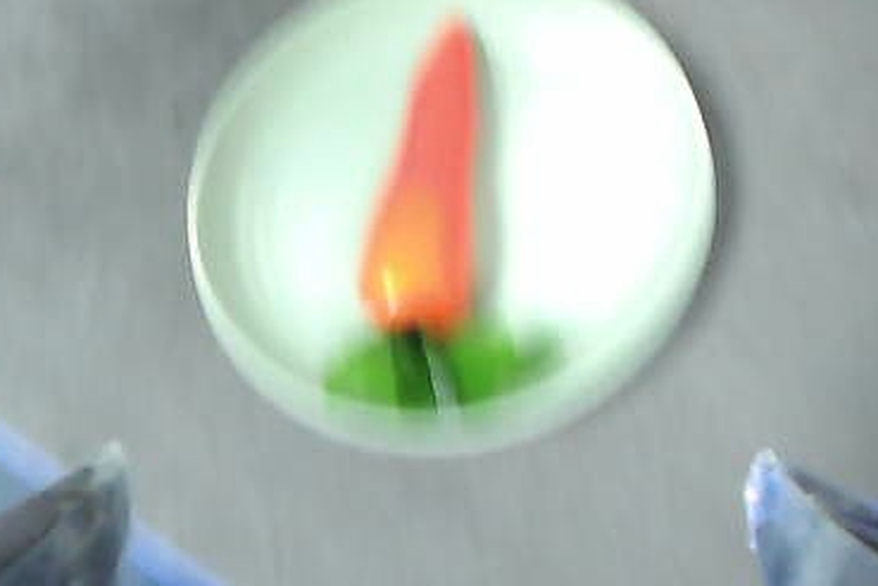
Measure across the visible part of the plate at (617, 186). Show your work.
Physical size ≈ 19.8 cm
Opposite edges: (190, 257), (711, 152)
Size in pixels = sqrt((711 - 190)^2 + (257 - 152)^2) = 531 px
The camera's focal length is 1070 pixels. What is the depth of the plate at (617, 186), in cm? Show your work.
Depth = focal length * physical size / size in pixels = 1070 * 19.8 / 531 = 39.9 cm
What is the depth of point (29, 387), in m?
0.424
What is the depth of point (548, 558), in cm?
36.8
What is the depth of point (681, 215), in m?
0.386
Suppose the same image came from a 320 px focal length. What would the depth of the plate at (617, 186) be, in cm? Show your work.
Depth = focal length * physical size / size in pixels = 320 * 19.8 / 531 = 11.9 cm
